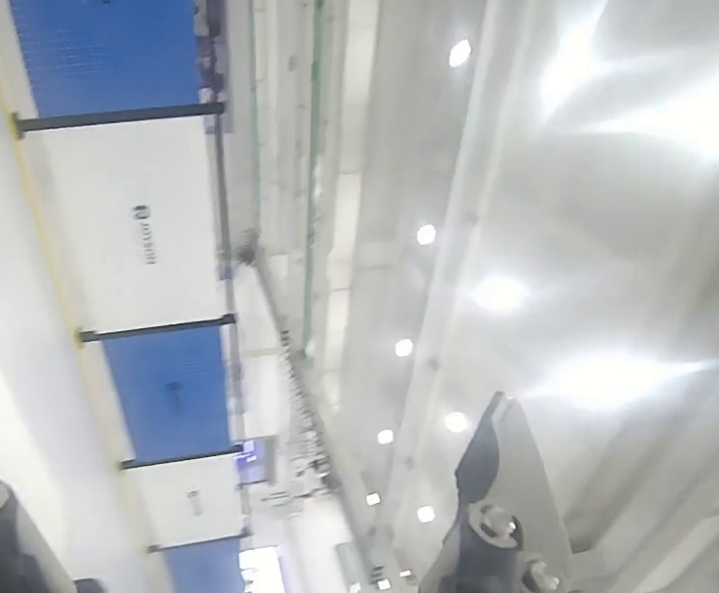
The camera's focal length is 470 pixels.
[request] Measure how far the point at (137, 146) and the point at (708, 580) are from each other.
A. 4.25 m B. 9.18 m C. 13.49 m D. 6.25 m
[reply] B.
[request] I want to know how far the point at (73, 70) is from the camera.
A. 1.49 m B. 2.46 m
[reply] B.
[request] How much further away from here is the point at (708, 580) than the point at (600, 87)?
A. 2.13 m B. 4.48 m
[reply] A.
